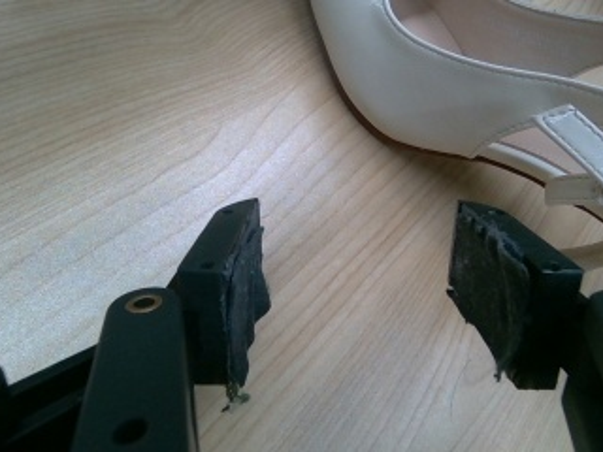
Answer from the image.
deeper object, the surface at (183, 102) vs the surface at (504, 183) = the surface at (504, 183)
closer: the surface at (38, 230) or the surface at (428, 78) = the surface at (38, 230)
farther one between the surface at (57, 136) and the surface at (155, 309) = the surface at (57, 136)
Distance (the surface at (481, 292), the surface at (183, 102)) = 116 mm
the surface at (481, 292) range from camera = 88 mm
range the surface at (57, 136) to the surface at (504, 183) = 186 mm
